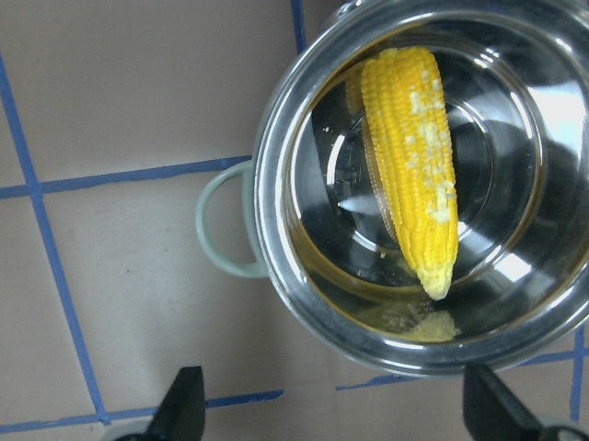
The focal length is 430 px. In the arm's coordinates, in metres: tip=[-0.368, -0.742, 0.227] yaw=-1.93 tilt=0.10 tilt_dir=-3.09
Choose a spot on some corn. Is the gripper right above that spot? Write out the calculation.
Corn: at (409, 146)
Going straight down, the gripper lands at: (312, 284)
Offset right in the picture ≈ 0.064 m
Offset up in the picture ≈ 0.080 m
Picture right, in the arm's axes = (cos(yaw), sin(yaw)) = (cos(-1.93), sin(-1.93)) = (-0.352, -0.936)
Picture up, in the arm's axes = (-sin(yaw), cos(yaw)) = (0.936, -0.352)
Move = offset right × picture right + offset up × picture up = 0.064 × (-0.352, -0.936) + 0.080 × (0.936, -0.352) = (0.052, -0.088) m
Target = tip + move = (-0.368, -0.742) + (0.052, -0.088) = (-0.316, -0.830) m
Length of the move = √(0.052² + (-0.088)²) = 0.102 m
Lined up (within 0.02 m)? 0.102 ≥ 0.02, so no
